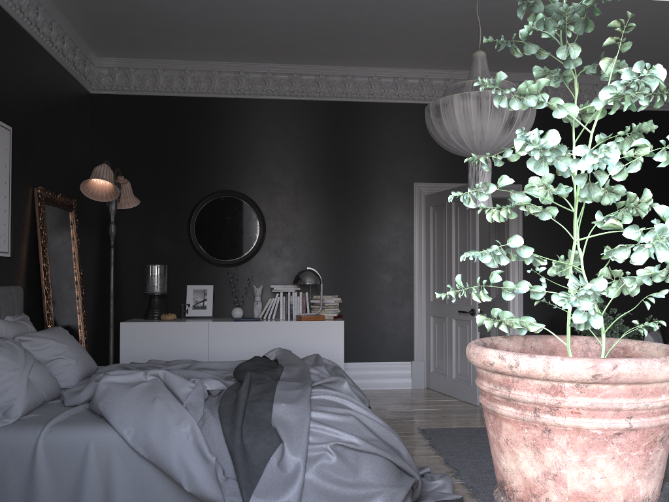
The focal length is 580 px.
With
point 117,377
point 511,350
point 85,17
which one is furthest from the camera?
point 85,17

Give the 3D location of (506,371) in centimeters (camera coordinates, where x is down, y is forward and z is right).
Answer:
(18, 94, 28)

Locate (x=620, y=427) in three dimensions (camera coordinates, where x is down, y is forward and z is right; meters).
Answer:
(0.25, 0.88, 0.43)

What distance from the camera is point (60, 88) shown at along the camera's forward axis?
587cm

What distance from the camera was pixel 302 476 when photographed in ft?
9.34

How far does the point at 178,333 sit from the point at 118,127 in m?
2.59

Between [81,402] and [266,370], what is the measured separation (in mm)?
1117

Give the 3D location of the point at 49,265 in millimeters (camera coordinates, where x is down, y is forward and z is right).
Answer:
(23, 5313, -2616)

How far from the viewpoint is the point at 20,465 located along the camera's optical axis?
9.82 feet

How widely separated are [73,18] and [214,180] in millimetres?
2192

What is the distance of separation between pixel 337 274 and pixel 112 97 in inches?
134

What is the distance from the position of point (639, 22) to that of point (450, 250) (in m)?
2.96

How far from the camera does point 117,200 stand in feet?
18.7

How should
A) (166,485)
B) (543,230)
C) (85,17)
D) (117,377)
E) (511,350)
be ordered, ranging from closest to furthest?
1. (511,350)
2. (166,485)
3. (117,377)
4. (85,17)
5. (543,230)

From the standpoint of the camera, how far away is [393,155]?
716 cm

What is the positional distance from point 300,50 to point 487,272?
782 cm

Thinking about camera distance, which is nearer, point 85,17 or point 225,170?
point 85,17

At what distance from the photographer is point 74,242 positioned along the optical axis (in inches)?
239

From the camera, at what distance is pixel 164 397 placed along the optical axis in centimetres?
323

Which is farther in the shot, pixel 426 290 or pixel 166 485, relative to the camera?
pixel 426 290

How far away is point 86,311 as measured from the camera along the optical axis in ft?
22.0

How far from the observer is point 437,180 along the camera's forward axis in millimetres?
7204

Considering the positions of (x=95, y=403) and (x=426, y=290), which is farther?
(x=426, y=290)
